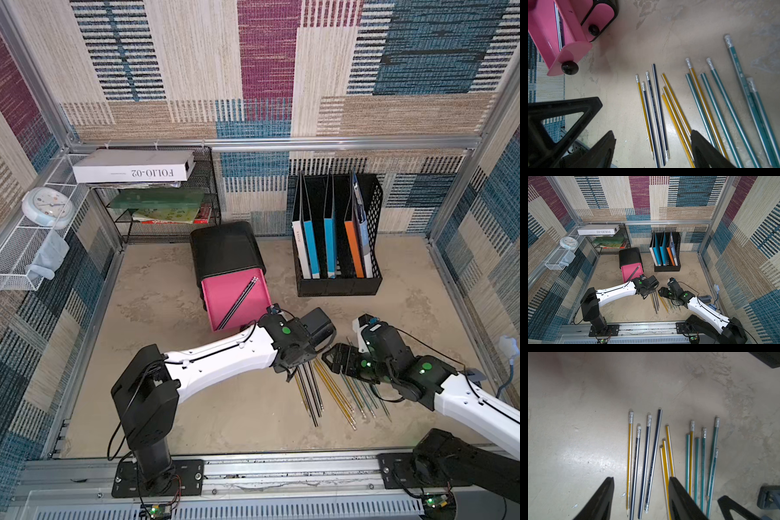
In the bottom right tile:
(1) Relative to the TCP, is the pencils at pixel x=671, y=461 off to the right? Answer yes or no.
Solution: yes
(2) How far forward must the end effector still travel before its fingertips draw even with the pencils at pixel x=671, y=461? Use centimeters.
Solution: 9.3 cm
